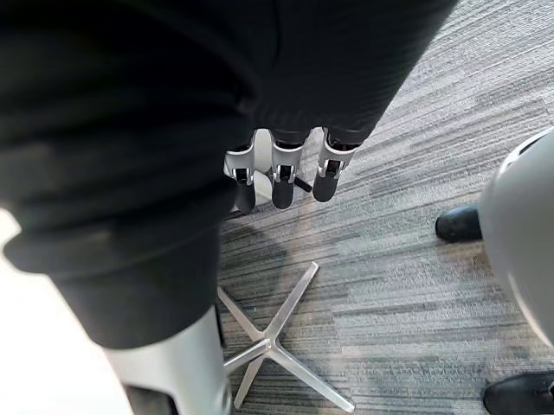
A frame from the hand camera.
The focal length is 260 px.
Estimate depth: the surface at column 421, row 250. 20.8 inches
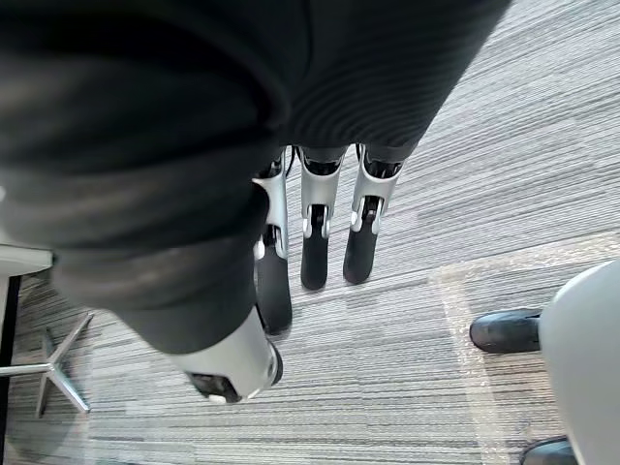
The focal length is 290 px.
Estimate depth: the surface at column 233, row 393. 3.4 inches
